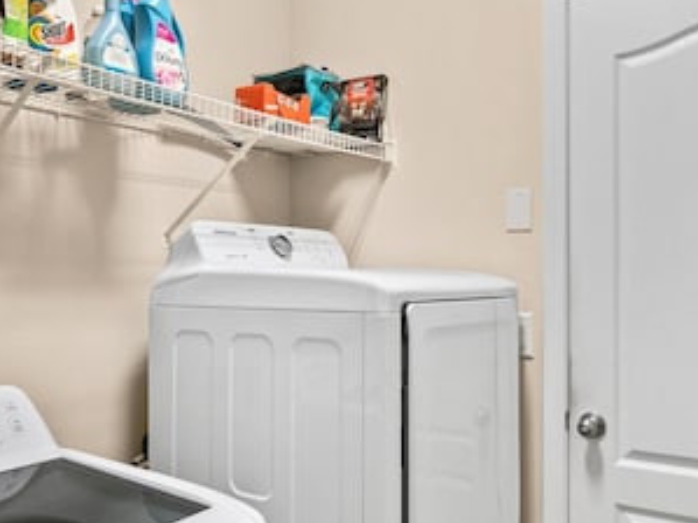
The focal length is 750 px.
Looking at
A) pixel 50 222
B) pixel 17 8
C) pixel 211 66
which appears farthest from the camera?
pixel 211 66

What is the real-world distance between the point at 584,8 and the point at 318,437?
4.48 feet

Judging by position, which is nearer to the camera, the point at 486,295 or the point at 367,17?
the point at 486,295

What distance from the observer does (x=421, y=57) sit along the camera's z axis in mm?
2356

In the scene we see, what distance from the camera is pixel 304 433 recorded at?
1568 millimetres

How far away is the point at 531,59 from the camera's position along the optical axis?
2.15 metres

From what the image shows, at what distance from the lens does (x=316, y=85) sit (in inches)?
91.3

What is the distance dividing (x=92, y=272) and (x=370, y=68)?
44.0 inches

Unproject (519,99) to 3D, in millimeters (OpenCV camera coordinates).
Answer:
(484, -461, 2172)

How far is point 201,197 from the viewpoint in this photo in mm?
2061

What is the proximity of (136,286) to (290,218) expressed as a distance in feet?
2.43

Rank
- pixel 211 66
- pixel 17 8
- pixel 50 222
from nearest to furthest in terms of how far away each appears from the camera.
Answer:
pixel 17 8 < pixel 50 222 < pixel 211 66

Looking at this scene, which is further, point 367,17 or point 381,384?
point 367,17

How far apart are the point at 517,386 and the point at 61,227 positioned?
50.1 inches

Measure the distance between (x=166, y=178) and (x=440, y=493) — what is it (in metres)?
1.15

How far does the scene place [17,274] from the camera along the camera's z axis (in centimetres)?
175

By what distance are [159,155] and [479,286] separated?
96cm

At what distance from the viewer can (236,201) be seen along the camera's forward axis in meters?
2.40

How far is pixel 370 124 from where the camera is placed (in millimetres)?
2374

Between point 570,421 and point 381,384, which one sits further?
point 570,421

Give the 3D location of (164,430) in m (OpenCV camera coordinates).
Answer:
(-0.45, 0.41, 1.78)

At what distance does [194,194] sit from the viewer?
2223 millimetres

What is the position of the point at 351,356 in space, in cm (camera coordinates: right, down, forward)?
(0, 19, 152)
